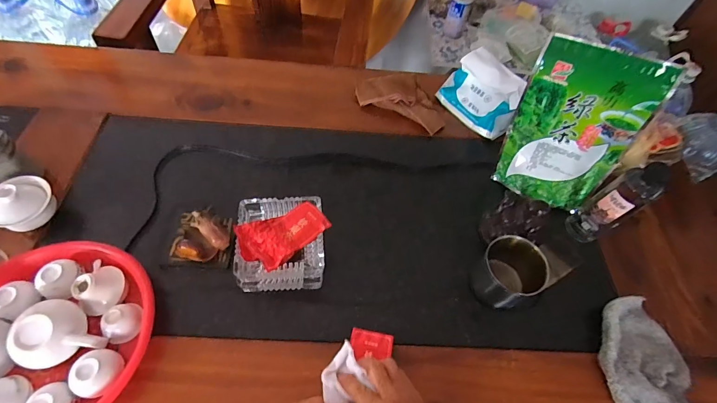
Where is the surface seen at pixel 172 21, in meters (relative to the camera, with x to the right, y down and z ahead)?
(-0.792, -0.767, 1.537)

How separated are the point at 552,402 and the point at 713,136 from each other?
1.205m

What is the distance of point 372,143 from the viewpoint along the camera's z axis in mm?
710

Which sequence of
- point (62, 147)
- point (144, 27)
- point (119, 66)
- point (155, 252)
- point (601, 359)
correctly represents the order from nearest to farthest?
point (601, 359)
point (155, 252)
point (62, 147)
point (119, 66)
point (144, 27)

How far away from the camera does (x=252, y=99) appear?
2.442ft

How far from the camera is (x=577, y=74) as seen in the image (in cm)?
52.6

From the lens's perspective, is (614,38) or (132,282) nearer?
(132,282)

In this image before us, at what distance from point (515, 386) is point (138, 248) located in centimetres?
58.6

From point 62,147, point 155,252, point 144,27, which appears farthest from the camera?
point 144,27

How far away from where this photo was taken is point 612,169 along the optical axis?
0.576m

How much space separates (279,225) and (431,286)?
0.246 m

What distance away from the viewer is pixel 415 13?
1552 mm

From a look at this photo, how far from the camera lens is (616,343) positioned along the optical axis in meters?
0.507

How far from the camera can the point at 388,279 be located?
547 millimetres

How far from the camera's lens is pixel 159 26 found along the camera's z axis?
1.578 metres

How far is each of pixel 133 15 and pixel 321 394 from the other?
108.1 cm

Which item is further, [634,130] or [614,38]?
[614,38]

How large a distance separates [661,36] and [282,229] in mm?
1682

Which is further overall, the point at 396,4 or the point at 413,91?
the point at 396,4

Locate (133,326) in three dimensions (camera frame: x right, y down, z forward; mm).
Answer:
(-296, 164, 474)

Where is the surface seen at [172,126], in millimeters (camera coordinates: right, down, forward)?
(-354, -143, 687)

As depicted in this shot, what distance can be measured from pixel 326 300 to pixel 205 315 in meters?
0.173

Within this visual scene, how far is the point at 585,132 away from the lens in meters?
0.563
